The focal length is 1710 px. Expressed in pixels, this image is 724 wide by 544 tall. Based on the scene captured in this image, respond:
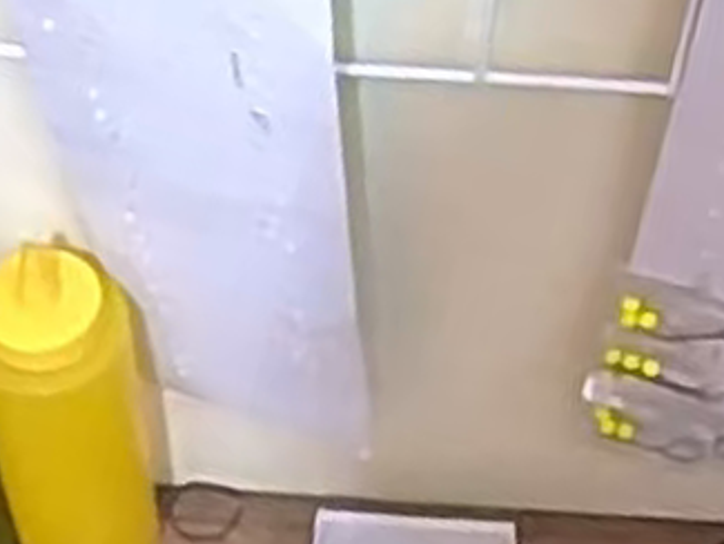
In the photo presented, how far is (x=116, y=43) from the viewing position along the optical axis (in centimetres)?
50.0

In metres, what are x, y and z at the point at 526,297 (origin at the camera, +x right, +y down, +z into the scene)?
(0.061, 0.010, 0.640)

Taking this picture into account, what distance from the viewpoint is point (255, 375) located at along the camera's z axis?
63.2cm

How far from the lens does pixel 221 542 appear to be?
0.745m

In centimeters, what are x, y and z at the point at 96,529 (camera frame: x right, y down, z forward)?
(-10.9, 10.6, 70.4)

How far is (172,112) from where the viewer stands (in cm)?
52.1

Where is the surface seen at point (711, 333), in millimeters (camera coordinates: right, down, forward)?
(121, 21, 595)

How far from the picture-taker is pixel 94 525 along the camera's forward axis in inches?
27.64

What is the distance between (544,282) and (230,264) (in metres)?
0.124

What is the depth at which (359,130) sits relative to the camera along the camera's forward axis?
1.819 feet

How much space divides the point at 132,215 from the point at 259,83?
0.102 m

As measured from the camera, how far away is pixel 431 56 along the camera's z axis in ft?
1.712

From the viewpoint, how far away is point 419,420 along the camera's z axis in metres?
0.707

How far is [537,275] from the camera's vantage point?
631 millimetres
